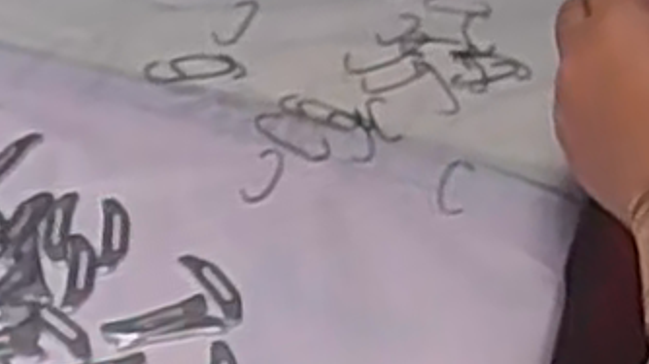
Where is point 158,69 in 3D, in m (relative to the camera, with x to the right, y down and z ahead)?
(-0.083, -0.056, 0.668)

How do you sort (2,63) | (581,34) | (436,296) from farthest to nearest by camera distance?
1. (2,63)
2. (436,296)
3. (581,34)

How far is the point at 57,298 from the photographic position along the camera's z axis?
1.816ft

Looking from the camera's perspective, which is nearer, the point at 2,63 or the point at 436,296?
the point at 436,296

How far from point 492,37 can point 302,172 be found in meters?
0.147

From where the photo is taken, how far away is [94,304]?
553 millimetres

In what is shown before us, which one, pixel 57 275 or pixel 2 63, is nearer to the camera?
pixel 57 275

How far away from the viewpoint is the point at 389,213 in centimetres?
59.6

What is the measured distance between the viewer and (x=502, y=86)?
0.668 m

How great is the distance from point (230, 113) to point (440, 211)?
11.7 cm

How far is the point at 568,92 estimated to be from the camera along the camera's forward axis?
494 millimetres

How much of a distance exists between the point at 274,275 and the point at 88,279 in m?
0.079

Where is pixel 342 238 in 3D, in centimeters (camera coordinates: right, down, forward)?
(0.8, 2.5, 58.4)

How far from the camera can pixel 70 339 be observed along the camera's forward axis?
53.9cm

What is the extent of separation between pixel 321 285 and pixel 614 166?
14.5 cm

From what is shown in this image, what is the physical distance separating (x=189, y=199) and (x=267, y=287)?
6.3 cm

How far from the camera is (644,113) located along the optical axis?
46.8 cm

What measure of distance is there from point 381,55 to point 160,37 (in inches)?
4.48

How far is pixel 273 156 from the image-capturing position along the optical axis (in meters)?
0.621

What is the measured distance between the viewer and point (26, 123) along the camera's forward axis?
24.67 inches

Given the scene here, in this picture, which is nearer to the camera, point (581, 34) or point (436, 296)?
point (581, 34)

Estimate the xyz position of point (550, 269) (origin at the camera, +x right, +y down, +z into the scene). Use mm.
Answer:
(99, 38, 573)

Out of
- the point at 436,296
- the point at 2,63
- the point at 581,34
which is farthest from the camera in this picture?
the point at 2,63
